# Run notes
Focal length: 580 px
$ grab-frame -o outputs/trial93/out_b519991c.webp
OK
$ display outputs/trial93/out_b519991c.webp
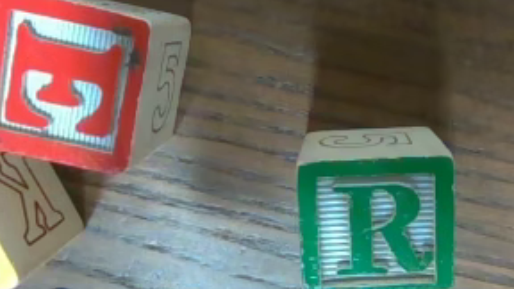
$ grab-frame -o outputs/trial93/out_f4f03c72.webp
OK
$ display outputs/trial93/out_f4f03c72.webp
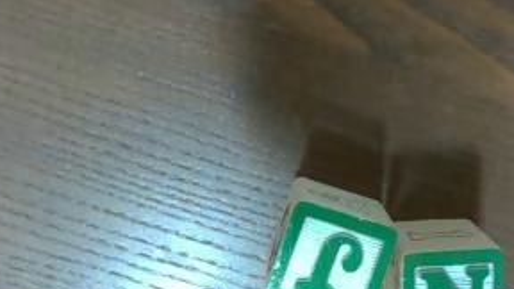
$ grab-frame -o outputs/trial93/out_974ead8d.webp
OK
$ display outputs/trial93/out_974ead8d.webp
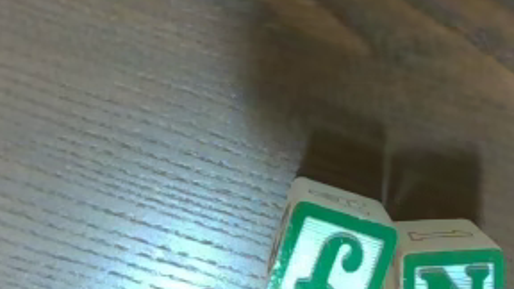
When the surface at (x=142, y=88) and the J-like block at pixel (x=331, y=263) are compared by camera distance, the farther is the surface at (x=142, y=88).
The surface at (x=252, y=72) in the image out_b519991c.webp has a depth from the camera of fourteen centimetres.
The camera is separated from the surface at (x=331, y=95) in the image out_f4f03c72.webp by eighteen centimetres.
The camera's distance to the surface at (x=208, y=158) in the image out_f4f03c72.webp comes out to nineteen centimetres.
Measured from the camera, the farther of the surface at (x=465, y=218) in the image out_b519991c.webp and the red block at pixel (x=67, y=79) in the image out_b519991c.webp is the surface at (x=465, y=218) in the image out_b519991c.webp.
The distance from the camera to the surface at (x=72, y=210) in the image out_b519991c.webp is fifteen centimetres.
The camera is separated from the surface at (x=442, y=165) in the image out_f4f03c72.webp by eighteen centimetres.
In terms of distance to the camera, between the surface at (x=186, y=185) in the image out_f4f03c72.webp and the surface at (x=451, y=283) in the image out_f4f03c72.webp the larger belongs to the surface at (x=186, y=185) in the image out_f4f03c72.webp.
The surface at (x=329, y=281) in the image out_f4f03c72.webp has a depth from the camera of sixteen centimetres.
